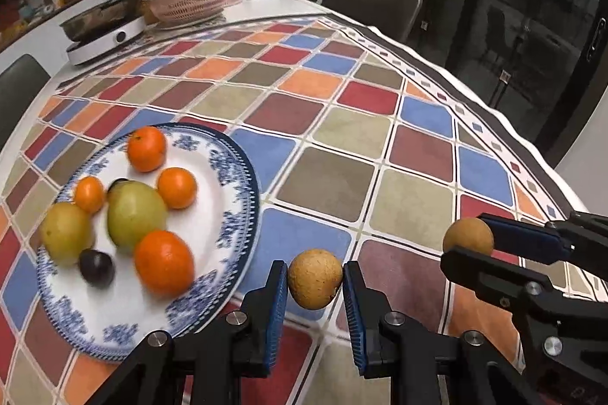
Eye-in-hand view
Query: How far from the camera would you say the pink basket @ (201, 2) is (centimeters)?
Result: 45.2
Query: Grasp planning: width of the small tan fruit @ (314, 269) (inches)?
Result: 1.0
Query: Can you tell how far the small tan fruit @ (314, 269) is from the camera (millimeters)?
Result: 114
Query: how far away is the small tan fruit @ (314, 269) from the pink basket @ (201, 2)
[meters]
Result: 0.660
